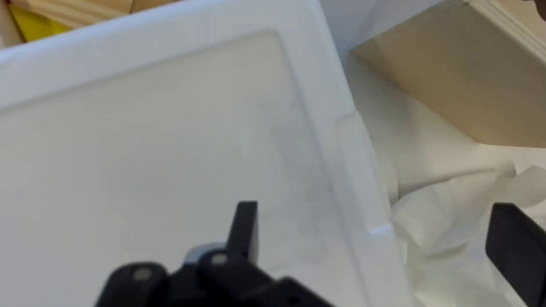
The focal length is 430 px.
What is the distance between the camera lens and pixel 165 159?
0.177m

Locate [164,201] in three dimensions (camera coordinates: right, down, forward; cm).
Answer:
(-4.5, 2.0, 17.9)

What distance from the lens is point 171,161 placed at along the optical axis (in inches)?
6.98

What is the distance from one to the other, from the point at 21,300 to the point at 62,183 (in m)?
0.050

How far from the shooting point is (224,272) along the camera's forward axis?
10.8cm

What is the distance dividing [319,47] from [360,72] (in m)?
0.161

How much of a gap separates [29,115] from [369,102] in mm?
236

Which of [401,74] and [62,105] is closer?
[62,105]

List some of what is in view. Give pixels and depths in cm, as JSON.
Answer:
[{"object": "lid", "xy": [120, 174], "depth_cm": 17.4}]

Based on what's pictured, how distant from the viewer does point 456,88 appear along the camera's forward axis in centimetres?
27.5

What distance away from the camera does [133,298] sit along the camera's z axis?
0.097 metres

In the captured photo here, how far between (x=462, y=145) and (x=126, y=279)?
313 mm

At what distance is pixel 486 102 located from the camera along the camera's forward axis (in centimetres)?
26.9

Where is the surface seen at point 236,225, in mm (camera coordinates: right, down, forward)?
(-12, 23, 136)

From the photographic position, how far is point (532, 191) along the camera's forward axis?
34.2 centimetres

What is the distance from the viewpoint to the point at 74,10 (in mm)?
251

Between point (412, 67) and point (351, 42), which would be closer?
point (412, 67)

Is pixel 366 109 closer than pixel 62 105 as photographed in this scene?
No
